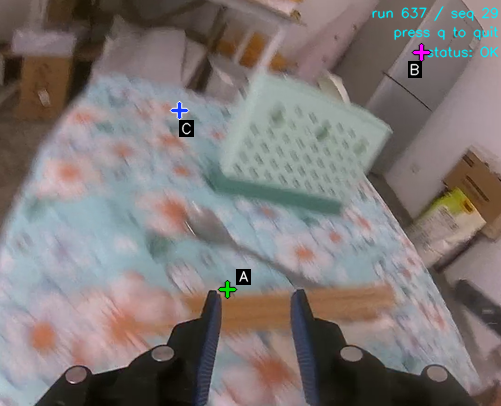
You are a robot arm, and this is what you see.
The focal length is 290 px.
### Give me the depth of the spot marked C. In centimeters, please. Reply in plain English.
Depth: 42.3 centimeters.

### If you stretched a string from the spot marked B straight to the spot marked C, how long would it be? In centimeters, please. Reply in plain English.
Looks like 187.4 centimeters.

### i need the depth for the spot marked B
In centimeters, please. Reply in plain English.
The camera is 150.0 centimeters from the spot marked B.

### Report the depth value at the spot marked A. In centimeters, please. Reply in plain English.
Maybe 22.0 centimeters.

